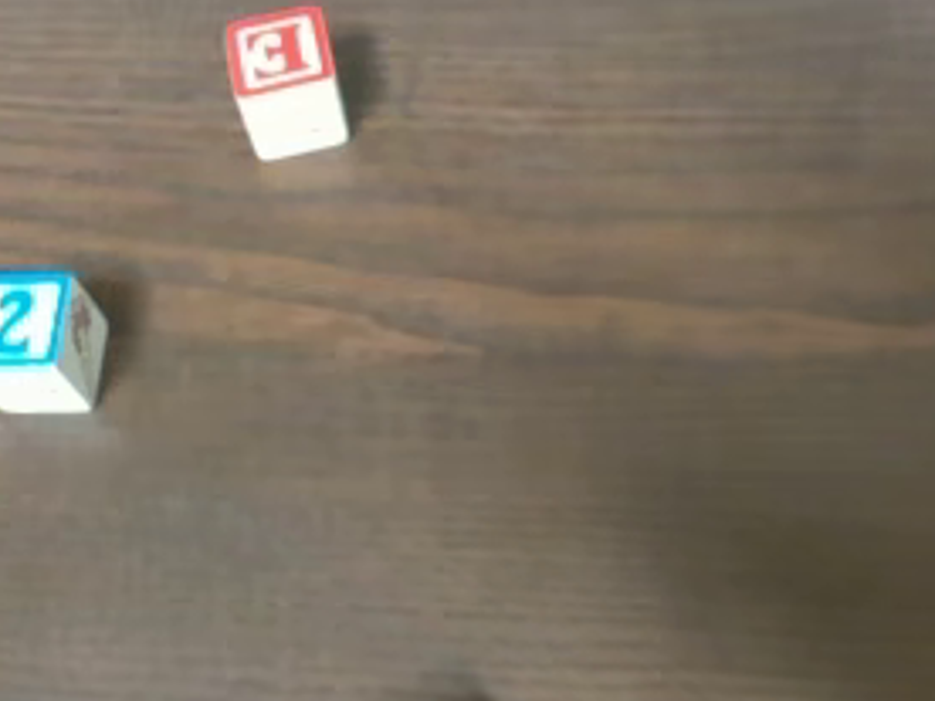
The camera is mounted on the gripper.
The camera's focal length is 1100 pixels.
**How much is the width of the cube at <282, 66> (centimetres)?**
3.0 centimetres

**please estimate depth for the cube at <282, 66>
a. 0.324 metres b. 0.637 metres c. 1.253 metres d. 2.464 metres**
a

